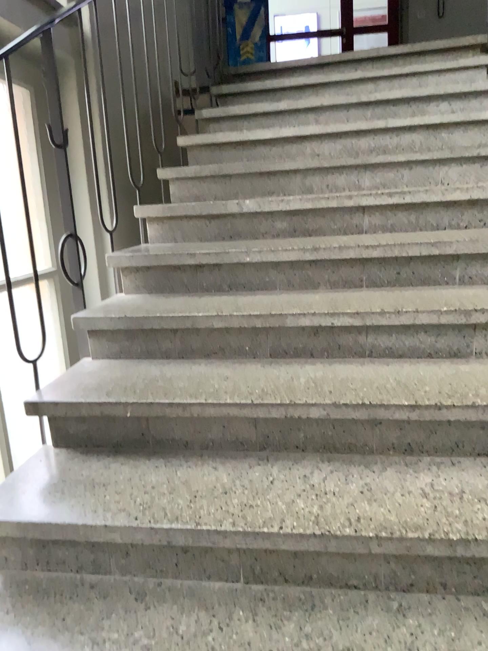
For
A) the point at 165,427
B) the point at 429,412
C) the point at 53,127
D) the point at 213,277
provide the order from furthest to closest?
the point at 213,277 > the point at 53,127 > the point at 165,427 > the point at 429,412

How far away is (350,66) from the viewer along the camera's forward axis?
3.40 meters

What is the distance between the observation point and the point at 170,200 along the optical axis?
2484 millimetres

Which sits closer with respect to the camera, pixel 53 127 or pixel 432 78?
pixel 53 127

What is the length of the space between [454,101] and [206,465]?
7.05 ft

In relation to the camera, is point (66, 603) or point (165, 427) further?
point (165, 427)

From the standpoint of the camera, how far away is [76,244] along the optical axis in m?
1.81

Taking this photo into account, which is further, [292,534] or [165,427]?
[165,427]

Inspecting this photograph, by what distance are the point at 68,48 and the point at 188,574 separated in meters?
1.71

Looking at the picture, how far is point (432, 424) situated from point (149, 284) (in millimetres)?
1172

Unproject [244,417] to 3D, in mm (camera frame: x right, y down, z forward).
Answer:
(3, 260, 1427)

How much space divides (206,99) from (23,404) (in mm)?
2482

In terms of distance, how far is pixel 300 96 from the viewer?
121 inches

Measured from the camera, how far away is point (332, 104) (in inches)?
113

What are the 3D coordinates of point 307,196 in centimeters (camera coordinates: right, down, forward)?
(27, -51, 226)

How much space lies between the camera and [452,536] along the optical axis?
109cm

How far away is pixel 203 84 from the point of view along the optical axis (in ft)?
11.9

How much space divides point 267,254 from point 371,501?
3.20 feet

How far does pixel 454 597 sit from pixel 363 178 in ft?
5.66

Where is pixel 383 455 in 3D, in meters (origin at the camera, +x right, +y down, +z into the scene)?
(0.37, 0.36, 1.41)

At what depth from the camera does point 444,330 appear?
161 cm

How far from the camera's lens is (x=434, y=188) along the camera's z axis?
2.17 m

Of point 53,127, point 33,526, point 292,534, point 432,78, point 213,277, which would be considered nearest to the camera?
point 292,534
